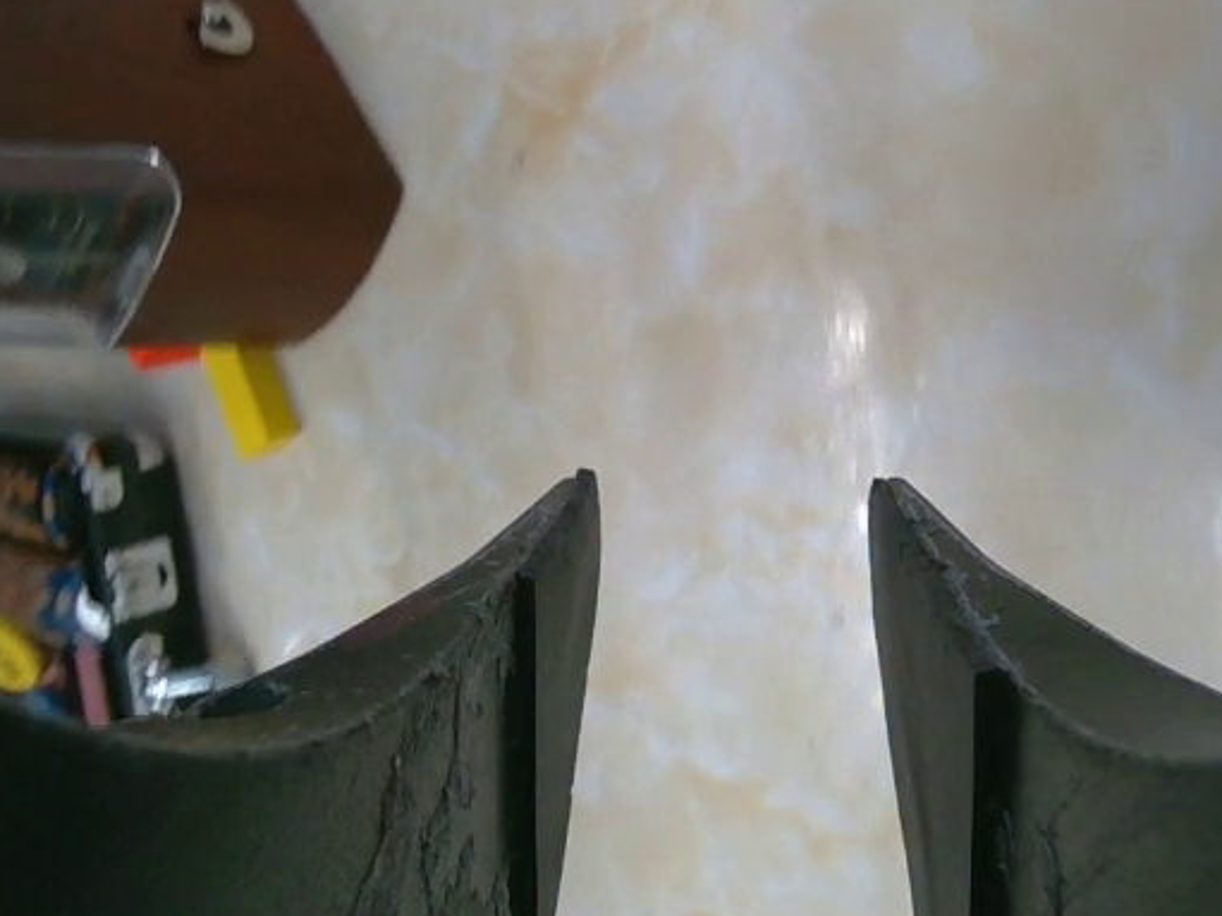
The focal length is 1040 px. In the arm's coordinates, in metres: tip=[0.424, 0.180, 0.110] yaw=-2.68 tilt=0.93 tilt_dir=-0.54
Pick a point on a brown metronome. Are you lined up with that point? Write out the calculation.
Brown metronome: at (65, 159)
Going straight down, the gripper lands at: (989, 410)
Gap right in the picture ≈ -0.215 m
Gap up in the picture ≈ 0.055 m
Picture right, in the arm's axes = (cos(yaw), sin(yaw)) = (cos(-2.68), sin(-2.68)) = (-0.895, -0.445)
Picture up, in the arm's axes = (-sin(yaw), cos(yaw)) = (0.445, -0.895)
Move = gap right × picture right + gap up × picture up = -0.215 × (-0.895, -0.445) + 0.055 × (0.445, -0.895) = (0.217, 0.046) m
Target = tip + move = (0.424, 0.180) + (0.217, 0.046) = (0.641, 0.226) m
Length of the move = √(0.217² + 0.046²) = 0.222 m
Lined up (within 0.02 m)? 0.222 ≥ 0.02, so no
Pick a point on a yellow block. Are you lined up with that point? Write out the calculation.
Yellow block: at (242, 369)
Going straight down, the gripper lands at: (989, 410)
Gap right in the picture ≈ -0.281 m
Gap up in the picture ≈ -0.014 m, ignoring height (the point only appears above the landing spot because of the viewpoint)
Picture right, in the arm's axes = (cos(yaw), sin(yaw)) = (cos(-2.68), sin(-2.68)) = (-0.895, -0.445)
Picture up, in the arm's axes = (-sin(yaw), cos(yaw)) = (0.445, -0.895)
Move = gap right × picture right + gap up × picture up = -0.281 × (-0.895, -0.445) + (-0.014) × (0.445, -0.895) = (0.245, 0.138) m
Target = tip + move = (0.424, 0.180) + (0.245, 0.138) = (0.669, 0.318) m
Length of the move = √(0.245² + 0.138²) = 0.281 m
Lined up (within 0.02 m)? 0.281 ≥ 0.02, so no
